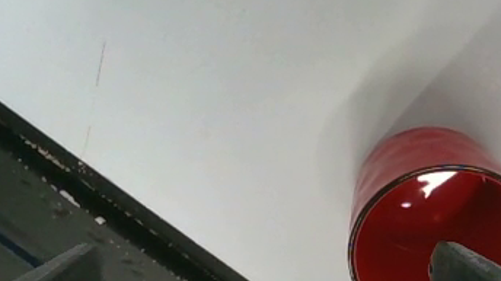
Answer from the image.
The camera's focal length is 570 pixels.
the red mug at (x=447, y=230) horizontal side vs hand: right
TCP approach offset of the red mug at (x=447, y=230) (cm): 11
